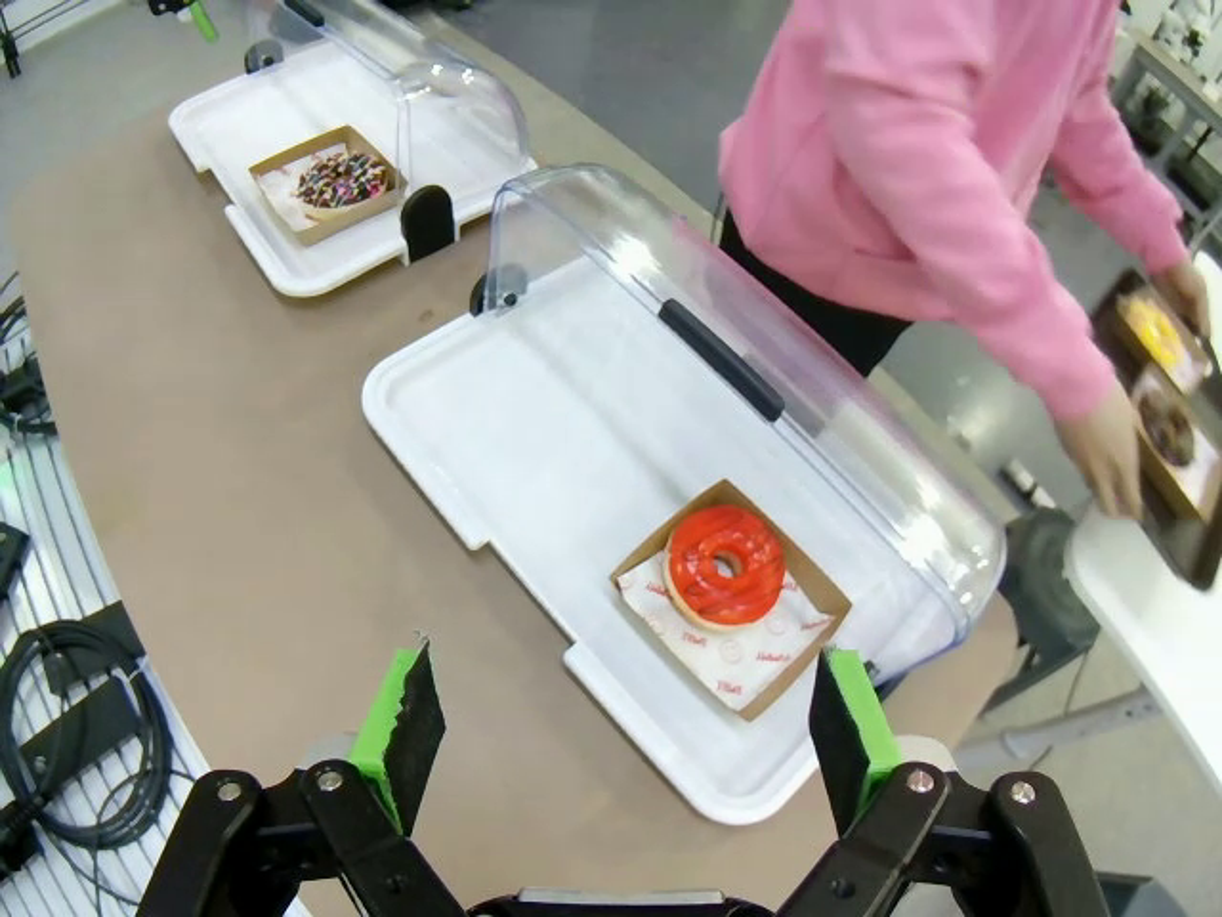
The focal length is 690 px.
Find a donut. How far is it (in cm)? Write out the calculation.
Pixel: (722, 568)
Opposite edges: (724, 507), (724, 629)
Apparent size = 629 - 507 = 122 px
Real size ≈ 9.2 cm
Depth = focal length * real size / apparent size = 690 * 9.2 / 122 = 52.0 cm
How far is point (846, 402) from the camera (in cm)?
39.0
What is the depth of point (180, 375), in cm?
53.5
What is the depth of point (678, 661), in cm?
48.5
